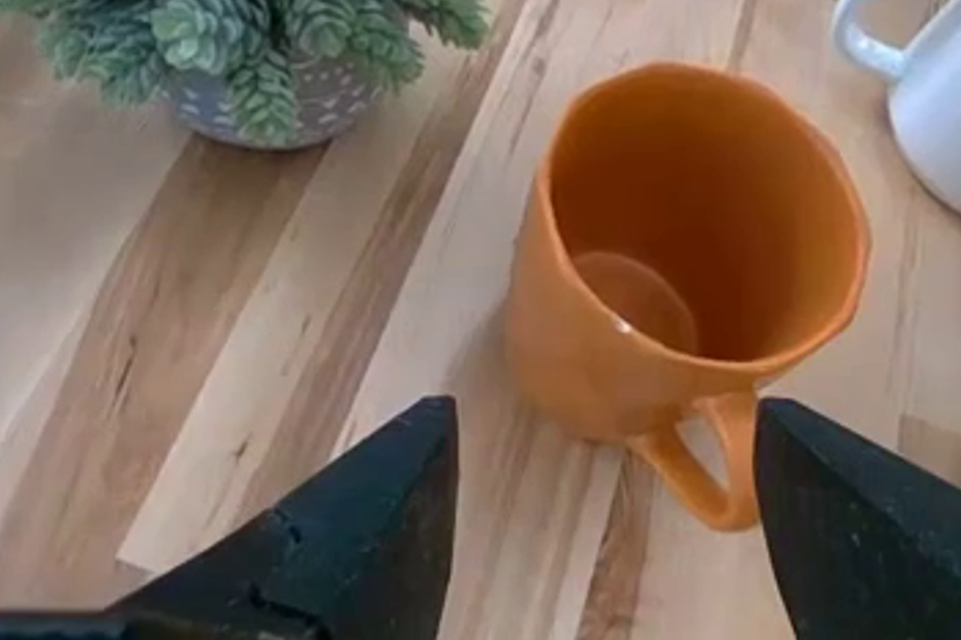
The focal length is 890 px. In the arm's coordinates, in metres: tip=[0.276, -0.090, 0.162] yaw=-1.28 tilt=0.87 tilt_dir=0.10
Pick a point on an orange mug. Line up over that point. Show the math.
Orange mug: at (693, 232)
Spot straight below the gripper: (446, 625)
Gap right in the image ~ 0.070 m
Gap up in the image ~ 0.119 m
Image right, in the arm's axes = (cos(yaw), sin(yaw)) = (cos(-1.28), sin(-1.28)) = (0.287, -0.958)
Image up, in the arm's axes = (-sin(yaw), cos(yaw)) = (0.958, 0.287)
Move = gap right * image right + gap up * image up = 0.070 * (0.287, -0.958) + 0.119 * (0.958, 0.287) = (0.134, -0.033) m
Target = tip + move = (0.276, -0.090) + (0.134, -0.033) = (0.410, -0.123) m
Length of the move = sqrt(0.134**2 + (-0.033)**2) = 0.138 m
Lined up to begin with (within 0.02 m)? 0.138 >= 0.02, so no
